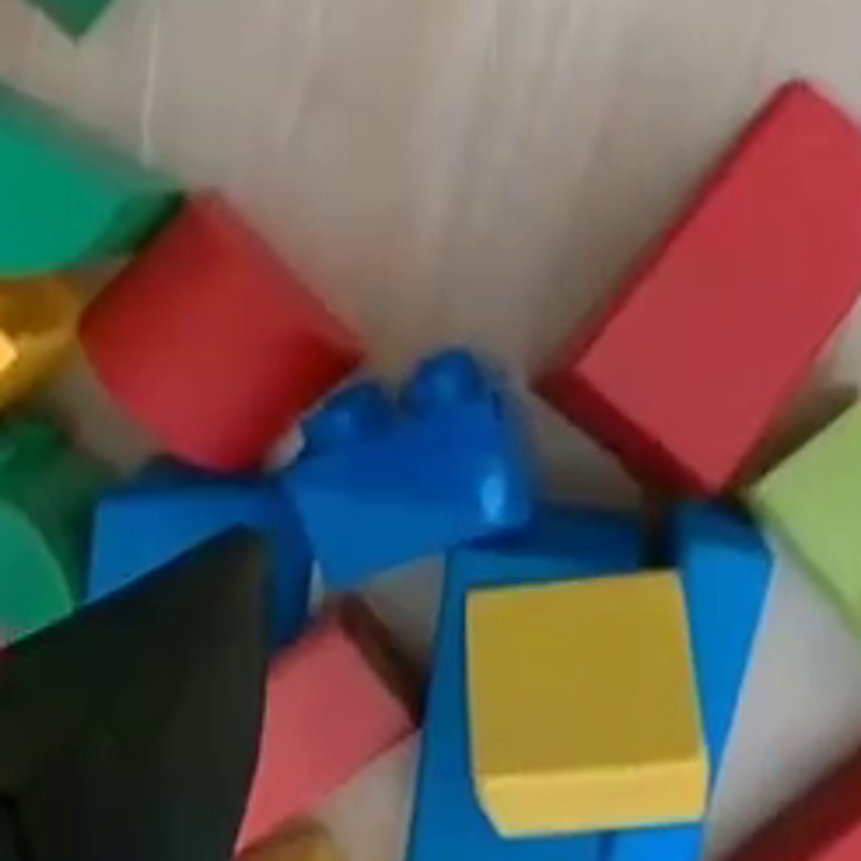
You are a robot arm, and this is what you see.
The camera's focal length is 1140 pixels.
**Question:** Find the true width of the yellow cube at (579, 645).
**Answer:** Approx. 0.03 m.

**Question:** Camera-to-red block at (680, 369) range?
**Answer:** Approx. 0.16 m.

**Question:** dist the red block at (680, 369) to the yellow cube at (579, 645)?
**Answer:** Approx. 0.04 m.

